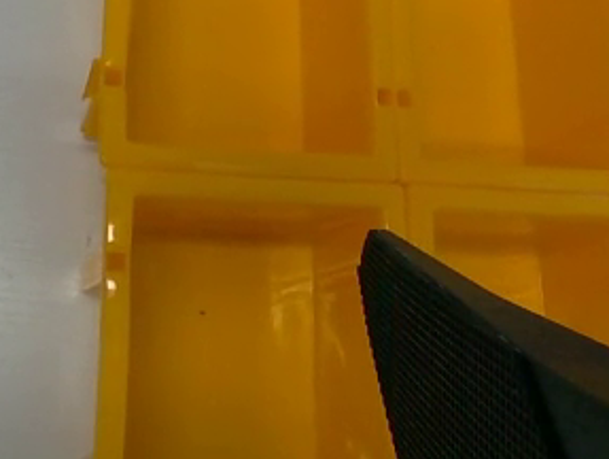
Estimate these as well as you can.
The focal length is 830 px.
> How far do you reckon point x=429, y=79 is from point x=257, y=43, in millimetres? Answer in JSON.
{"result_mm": 92}
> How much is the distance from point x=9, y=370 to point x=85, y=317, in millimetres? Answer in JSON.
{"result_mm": 40}
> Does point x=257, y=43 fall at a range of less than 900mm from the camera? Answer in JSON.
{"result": true}
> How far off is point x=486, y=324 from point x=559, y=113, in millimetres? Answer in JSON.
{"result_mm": 340}
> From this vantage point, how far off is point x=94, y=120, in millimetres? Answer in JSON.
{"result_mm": 324}
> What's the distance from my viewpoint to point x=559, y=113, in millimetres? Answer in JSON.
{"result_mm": 424}
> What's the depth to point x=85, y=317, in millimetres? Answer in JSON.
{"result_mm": 365}
